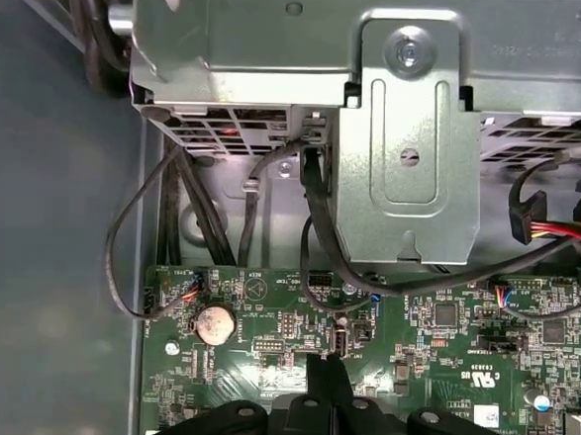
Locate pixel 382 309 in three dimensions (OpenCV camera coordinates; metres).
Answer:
(0.050, 0.050, 0.212)

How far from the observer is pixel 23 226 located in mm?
121

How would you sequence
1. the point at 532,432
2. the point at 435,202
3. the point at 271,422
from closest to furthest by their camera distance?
the point at 271,422 < the point at 435,202 < the point at 532,432

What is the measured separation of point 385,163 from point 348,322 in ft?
0.356

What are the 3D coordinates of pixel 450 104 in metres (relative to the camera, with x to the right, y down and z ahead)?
(0.054, -0.038, 0.132)

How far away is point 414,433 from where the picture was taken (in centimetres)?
10.5

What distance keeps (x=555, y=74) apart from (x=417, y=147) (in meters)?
0.056

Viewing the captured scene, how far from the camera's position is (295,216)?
9.03 inches

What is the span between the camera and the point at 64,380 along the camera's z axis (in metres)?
0.144

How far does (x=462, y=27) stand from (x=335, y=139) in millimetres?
58

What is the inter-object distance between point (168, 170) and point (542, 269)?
0.221 metres

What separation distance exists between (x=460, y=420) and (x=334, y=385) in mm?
41

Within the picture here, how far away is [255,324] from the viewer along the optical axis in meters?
0.212

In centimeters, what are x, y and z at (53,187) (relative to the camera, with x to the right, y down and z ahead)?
(-8.2, -1.1, 13.5)

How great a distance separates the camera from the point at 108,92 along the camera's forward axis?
0.147m

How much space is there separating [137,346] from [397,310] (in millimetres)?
141

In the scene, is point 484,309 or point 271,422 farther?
point 484,309

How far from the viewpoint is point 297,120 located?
151 millimetres

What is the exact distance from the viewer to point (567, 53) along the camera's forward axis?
13.4 cm

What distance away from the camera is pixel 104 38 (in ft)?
0.390

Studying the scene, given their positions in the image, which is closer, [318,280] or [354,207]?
[354,207]

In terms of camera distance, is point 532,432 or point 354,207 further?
point 532,432

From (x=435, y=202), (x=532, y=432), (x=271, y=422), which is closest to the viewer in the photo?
(x=271, y=422)
